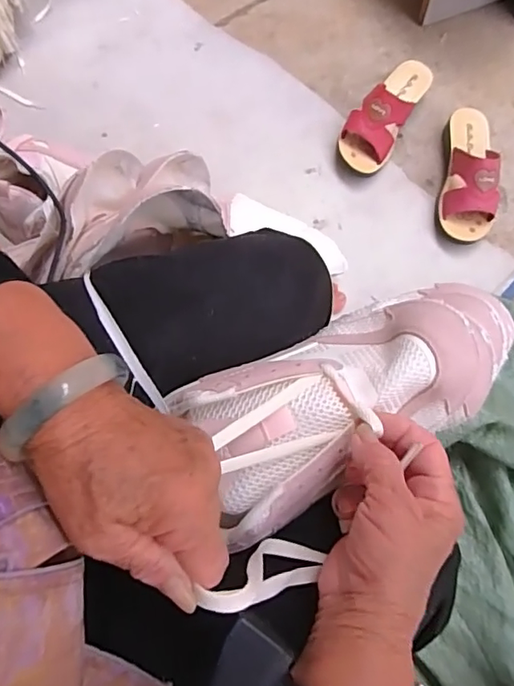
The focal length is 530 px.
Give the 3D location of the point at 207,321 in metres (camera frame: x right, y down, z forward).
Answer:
(-0.036, -0.017, 0.348)

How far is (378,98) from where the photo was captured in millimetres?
792

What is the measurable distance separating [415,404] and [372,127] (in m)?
0.584

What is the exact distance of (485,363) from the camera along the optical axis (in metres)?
0.360

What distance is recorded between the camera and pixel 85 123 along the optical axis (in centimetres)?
83.8

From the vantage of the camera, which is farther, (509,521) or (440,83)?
(440,83)

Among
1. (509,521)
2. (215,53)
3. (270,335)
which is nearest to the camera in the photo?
(270,335)

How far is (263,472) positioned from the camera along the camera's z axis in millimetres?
334

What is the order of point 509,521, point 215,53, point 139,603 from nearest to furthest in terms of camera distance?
point 139,603 → point 509,521 → point 215,53

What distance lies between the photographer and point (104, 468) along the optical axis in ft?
0.694

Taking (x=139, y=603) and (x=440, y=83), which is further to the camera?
(x=440, y=83)

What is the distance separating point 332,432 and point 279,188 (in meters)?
0.582

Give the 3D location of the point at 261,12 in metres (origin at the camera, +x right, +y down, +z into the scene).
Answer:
(0.003, -0.596, 0.907)

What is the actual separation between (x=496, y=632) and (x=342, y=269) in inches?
19.25

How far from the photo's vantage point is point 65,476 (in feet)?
0.695

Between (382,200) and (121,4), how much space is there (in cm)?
57.4

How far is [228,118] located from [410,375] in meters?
0.653

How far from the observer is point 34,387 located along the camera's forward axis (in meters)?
0.215

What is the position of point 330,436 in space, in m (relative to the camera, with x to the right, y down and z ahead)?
(0.043, 0.056, 0.338)

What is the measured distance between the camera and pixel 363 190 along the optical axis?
0.851 metres

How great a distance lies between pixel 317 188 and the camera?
33.18 inches

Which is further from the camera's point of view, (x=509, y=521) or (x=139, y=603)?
(x=509, y=521)

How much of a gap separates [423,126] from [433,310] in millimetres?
645
